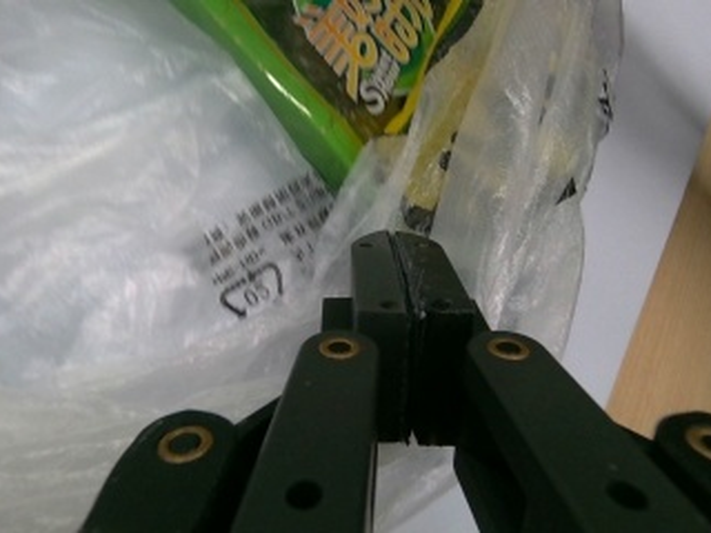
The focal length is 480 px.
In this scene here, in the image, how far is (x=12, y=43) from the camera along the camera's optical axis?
11.2 centimetres

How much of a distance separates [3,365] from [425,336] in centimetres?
8.6

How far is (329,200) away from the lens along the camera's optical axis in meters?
0.125

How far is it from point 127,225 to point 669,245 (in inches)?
8.97

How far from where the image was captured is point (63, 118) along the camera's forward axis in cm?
11.2

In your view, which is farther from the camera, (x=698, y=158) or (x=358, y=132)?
(x=698, y=158)

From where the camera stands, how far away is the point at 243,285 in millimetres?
116

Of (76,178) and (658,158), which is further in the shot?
(658,158)

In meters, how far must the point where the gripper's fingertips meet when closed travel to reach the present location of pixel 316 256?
0.018

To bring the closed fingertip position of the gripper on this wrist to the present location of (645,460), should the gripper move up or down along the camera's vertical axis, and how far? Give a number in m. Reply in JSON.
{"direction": "down", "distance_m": 0.019}

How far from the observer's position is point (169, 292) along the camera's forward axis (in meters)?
0.114

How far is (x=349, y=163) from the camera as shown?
0.399 feet

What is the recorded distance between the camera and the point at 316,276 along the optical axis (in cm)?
11.6

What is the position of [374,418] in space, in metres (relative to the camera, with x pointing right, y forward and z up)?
(0.002, 0.060, -0.019)

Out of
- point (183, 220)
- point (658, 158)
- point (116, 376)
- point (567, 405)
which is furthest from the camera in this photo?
point (658, 158)

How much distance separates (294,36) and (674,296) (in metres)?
0.197

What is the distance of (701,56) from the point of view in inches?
11.24

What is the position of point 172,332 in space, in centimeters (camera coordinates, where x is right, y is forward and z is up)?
(-4.3, 11.2, -1.5)

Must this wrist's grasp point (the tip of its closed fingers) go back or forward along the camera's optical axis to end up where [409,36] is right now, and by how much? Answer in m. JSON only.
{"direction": "forward", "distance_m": 0.045}

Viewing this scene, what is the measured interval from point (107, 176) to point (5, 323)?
3.9 cm

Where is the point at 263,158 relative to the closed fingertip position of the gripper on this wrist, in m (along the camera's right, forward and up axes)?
(-0.032, 0.015, 0.030)

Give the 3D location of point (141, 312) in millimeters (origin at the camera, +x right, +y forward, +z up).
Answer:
(-50, 110, -11)

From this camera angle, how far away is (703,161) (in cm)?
26.0

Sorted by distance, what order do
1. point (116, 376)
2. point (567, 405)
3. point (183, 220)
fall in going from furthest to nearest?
point (183, 220), point (116, 376), point (567, 405)

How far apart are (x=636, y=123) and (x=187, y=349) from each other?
0.233 metres

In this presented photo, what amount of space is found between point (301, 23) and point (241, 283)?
0.076m

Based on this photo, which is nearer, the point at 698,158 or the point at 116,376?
the point at 116,376
